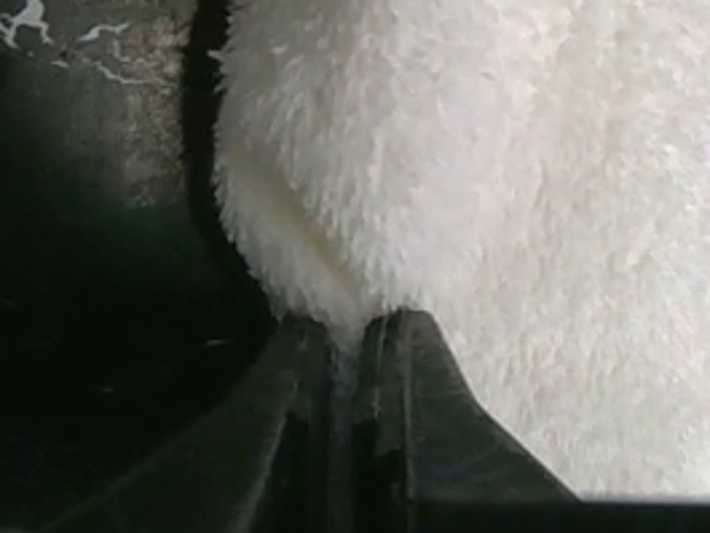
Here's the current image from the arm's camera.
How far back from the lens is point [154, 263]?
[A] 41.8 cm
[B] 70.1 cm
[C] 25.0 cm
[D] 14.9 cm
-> [D] 14.9 cm
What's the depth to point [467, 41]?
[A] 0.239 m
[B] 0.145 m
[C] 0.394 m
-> [B] 0.145 m
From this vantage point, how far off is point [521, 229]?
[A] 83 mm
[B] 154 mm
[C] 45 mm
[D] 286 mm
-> [B] 154 mm
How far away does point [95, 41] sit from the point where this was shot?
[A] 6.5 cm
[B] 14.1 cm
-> [B] 14.1 cm
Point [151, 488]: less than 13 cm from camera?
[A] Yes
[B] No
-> [A] Yes
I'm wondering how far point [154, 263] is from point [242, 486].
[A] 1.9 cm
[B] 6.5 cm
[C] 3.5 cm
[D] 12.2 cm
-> [B] 6.5 cm
